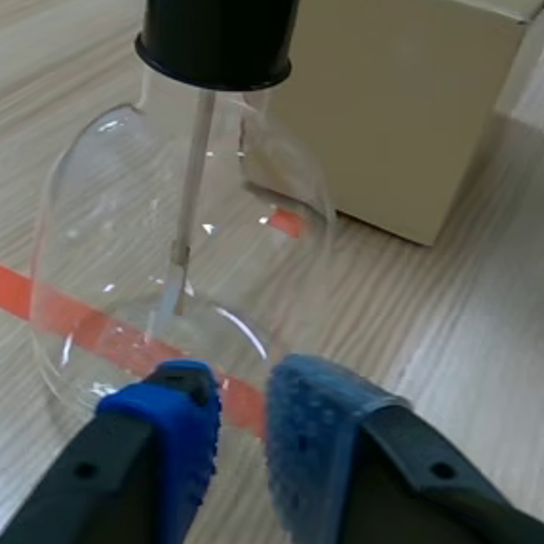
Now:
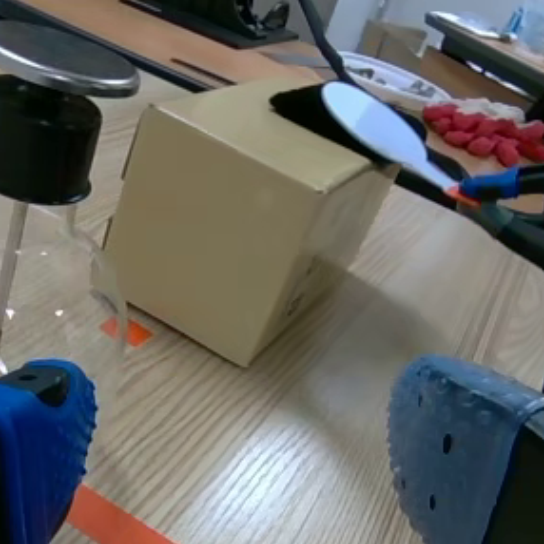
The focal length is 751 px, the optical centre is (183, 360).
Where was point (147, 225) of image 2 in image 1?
[301, 98]
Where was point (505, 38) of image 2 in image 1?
out of view
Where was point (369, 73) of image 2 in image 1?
out of view
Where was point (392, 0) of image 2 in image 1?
out of view
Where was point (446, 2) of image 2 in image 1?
out of view
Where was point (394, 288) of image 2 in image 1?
out of view
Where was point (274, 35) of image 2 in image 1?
out of view
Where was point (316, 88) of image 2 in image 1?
out of view
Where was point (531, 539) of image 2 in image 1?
on the gripper
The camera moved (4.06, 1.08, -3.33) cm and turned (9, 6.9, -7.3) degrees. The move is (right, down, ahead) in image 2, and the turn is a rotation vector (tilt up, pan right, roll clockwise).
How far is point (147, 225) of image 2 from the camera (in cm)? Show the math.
Same point in image 1: (301, 98)
Lens distortion: small
Corrected for the turn = (301, 98) rotated by (-9, -6.9, 7.3) degrees = (230, 237)
Shift in x = 230 - 147 = 83 px
Pixels from centre = 230 - 183 = 47 px
Depth = (focal length × move right - pixels from centre × move ahead) / shift = (751 × 4.06 - 47 × (-3.33)) / 83 = (3049.06 - (-156.51)) / 83 = 3205.57 / 83 = 38.6 cm
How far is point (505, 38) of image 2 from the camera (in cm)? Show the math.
Same point in image 1: out of view, so can't triangulate
Depth ≈ 193.4 cm
